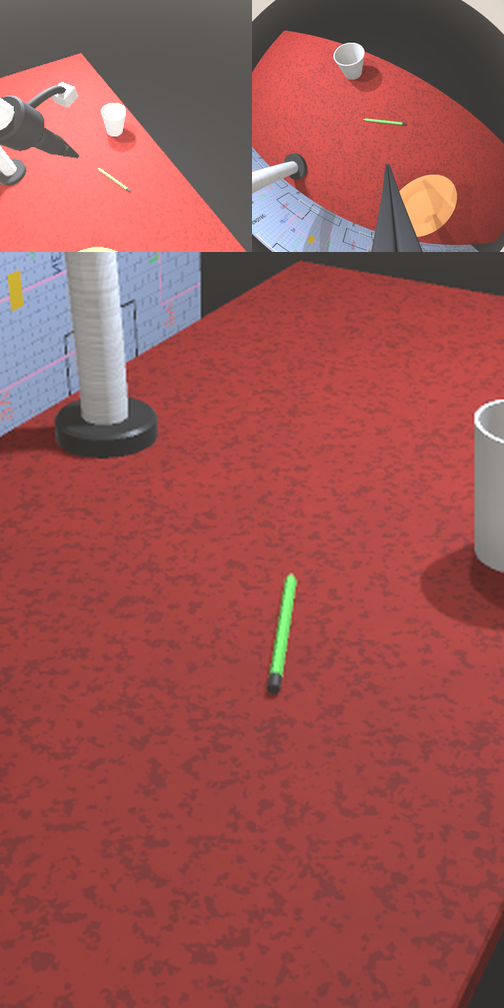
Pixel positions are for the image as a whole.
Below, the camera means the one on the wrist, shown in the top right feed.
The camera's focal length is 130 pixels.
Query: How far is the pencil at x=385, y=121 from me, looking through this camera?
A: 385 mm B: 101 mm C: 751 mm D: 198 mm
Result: A
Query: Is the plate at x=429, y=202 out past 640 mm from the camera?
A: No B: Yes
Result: A
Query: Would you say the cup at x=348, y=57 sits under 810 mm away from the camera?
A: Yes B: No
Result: A
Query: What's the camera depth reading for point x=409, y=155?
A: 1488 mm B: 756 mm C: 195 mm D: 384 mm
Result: D
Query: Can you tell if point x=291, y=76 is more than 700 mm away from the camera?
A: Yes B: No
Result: B
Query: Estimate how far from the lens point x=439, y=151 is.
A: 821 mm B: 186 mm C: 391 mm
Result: C
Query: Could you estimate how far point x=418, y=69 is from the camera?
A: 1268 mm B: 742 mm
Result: A
